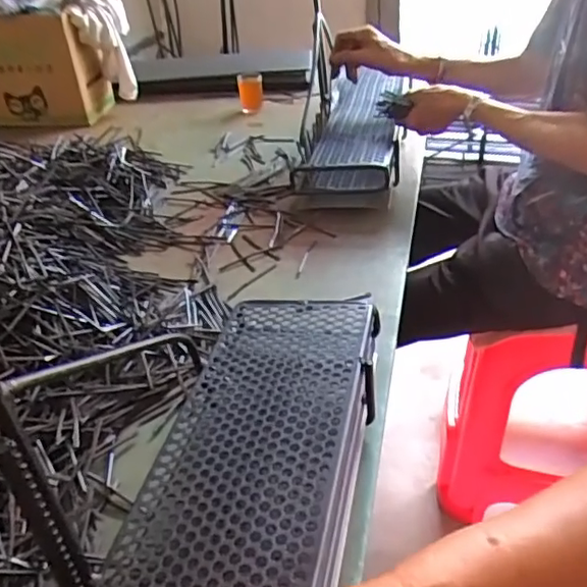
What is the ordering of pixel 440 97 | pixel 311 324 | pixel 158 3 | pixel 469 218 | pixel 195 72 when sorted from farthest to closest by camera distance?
pixel 158 3 > pixel 195 72 > pixel 469 218 > pixel 440 97 > pixel 311 324

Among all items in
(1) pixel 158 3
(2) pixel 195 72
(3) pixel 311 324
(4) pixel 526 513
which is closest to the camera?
(4) pixel 526 513

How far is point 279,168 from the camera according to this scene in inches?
45.04

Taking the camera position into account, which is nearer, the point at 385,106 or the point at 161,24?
the point at 385,106

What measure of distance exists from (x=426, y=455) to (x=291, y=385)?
0.88m

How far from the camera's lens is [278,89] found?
1505 mm

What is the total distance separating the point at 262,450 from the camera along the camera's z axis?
0.46 m

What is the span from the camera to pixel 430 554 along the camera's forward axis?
0.934 ft

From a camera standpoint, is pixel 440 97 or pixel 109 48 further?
pixel 109 48

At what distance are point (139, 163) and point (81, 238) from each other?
1.067 feet

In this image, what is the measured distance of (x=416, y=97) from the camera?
98.2cm

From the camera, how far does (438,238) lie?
47.96 inches

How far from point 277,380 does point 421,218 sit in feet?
2.42

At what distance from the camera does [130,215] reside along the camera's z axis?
0.99m

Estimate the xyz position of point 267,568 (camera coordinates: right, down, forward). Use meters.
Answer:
(-0.016, 0.169, 0.378)

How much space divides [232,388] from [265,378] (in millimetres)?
29

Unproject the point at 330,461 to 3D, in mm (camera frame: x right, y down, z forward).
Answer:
(27, 120, 440)

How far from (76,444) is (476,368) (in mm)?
690

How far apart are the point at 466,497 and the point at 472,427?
159mm

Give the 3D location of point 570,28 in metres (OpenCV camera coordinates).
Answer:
(0.379, -0.364, 0.840)

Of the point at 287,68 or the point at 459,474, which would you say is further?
the point at 287,68

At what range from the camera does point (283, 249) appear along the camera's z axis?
0.89 m

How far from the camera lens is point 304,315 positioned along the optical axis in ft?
1.98
